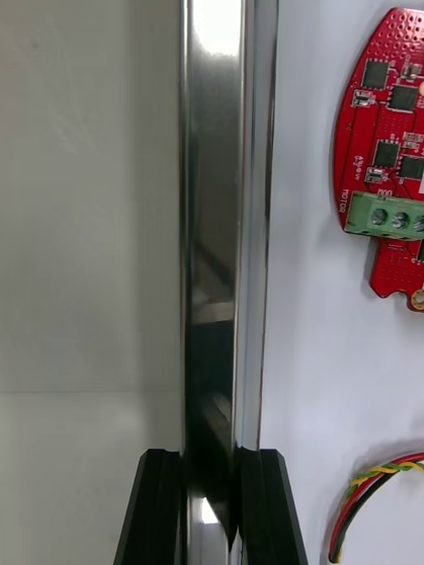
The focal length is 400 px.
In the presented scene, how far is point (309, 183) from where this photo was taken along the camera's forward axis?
104 mm

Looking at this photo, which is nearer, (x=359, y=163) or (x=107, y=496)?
(x=359, y=163)

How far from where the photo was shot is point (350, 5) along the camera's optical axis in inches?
3.61

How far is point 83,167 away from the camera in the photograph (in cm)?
9.9

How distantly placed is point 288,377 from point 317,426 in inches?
0.82

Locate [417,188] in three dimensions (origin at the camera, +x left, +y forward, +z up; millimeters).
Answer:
(-55, 104, 25)

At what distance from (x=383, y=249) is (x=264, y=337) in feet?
0.133

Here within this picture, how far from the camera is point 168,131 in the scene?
0.097 metres

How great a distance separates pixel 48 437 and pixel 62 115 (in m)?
0.090

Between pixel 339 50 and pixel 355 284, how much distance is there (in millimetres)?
61

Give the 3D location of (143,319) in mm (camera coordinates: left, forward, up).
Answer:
(19, 111, -10)

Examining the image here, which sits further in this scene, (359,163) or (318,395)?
(318,395)

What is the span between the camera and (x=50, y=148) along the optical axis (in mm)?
97

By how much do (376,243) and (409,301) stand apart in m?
0.019

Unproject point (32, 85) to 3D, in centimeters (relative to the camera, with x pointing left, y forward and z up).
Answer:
(4.2, 9.2, 4.7)

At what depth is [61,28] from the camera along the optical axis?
0.293 feet

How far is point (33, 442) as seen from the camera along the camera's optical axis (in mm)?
119

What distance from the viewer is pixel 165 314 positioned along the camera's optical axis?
4.38 inches

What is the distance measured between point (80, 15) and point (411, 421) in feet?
0.488

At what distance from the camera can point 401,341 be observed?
0.121 meters

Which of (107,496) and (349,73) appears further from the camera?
(107,496)
